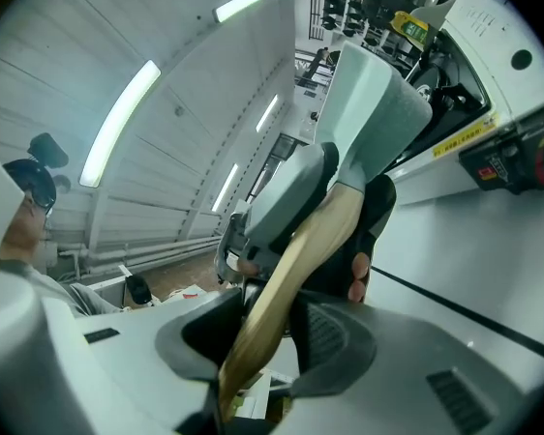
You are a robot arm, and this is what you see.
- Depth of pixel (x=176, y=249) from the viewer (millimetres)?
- around 2306 millimetres
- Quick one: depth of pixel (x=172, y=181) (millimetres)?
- around 2010 millimetres
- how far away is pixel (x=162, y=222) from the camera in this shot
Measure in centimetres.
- around 215.3 centimetres
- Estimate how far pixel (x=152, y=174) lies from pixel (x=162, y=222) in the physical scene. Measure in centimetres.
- around 92.0 centimetres
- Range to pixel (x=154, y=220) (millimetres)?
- around 1963 millimetres
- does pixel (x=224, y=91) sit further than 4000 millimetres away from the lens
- no
